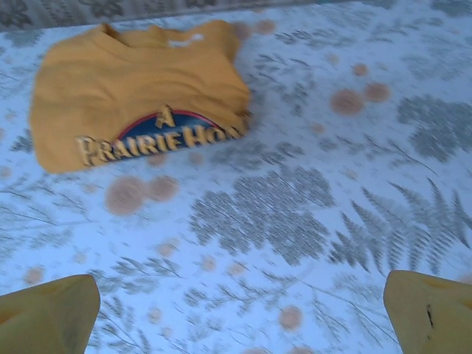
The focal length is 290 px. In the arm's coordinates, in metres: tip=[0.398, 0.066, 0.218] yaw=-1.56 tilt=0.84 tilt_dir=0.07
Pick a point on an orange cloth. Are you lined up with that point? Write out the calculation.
Orange cloth: pixel (127, 95)
Going straight down, the gripper lands at: (252, 293)
Offset right in the picture ≈ -0.129 m
Offset up in the picture ≈ 0.200 m
Picture right, in the arm's axes = (cos(yaw), sin(yaw)) = (cos(-1.56), sin(-1.56)) = (0.011, -1.000)
Picture up, in the arm's axes = (-sin(yaw), cos(yaw)) = (1.000, 0.011)
Move = offset right * picture right + offset up * picture up = -0.129 * (0.011, -1.000) + 0.200 * (1.000, 0.011) = (0.199, 0.131) m
Target = tip + move = (0.398, 0.066) + (0.199, 0.131) = (0.597, 0.197) m
Distance to move = sqrt(0.199^2 + 0.131^2) = 0.238 m
Lined up (within 0.02 m)? 0.238 >= 0.02, so no
